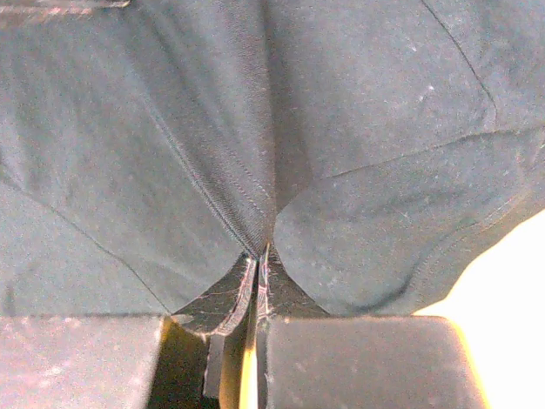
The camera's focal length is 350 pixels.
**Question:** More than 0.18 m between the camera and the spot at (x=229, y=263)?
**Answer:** Yes

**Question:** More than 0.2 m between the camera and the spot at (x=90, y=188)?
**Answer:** Yes

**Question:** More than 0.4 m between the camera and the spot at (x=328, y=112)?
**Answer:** No

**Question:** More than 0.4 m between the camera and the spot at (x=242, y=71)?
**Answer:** No

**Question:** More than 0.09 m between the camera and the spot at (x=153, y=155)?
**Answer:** Yes

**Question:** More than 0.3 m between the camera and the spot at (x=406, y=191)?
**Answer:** No

